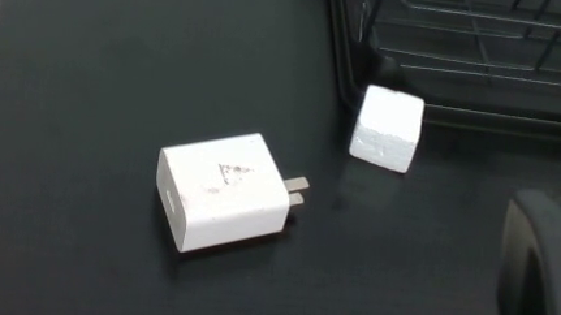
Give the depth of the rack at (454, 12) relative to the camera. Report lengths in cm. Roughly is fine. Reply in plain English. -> The distance between the lens and the rack at (454, 12) is 50 centimetres.
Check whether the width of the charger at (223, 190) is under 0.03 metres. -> no
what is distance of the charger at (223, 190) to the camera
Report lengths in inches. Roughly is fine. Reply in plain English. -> Looking through the camera, the charger at (223, 190) is about 15 inches away.
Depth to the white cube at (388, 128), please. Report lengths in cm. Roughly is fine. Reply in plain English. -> The depth of the white cube at (388, 128) is 42 centimetres.
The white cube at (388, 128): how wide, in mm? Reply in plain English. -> Side to side, the width of the white cube at (388, 128) is about 33 millimetres.
